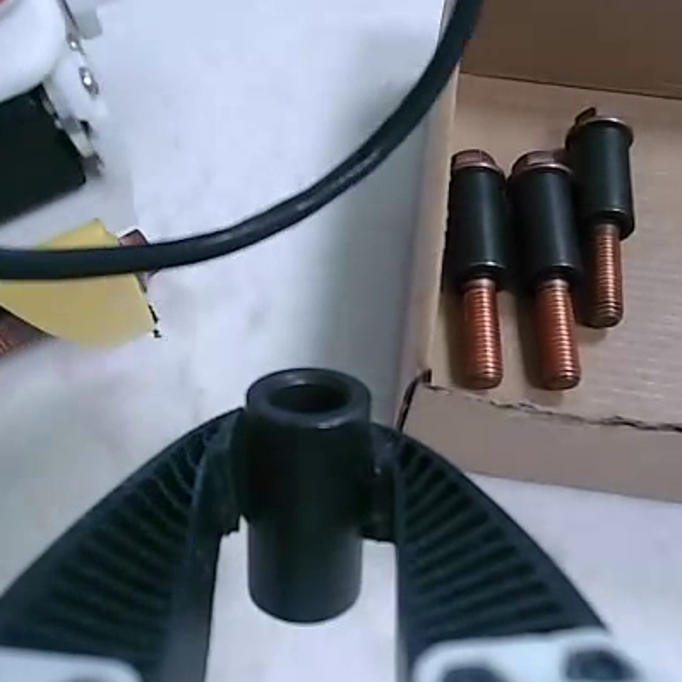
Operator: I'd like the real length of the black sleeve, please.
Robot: 4.3 centimetres
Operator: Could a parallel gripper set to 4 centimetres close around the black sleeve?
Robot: yes
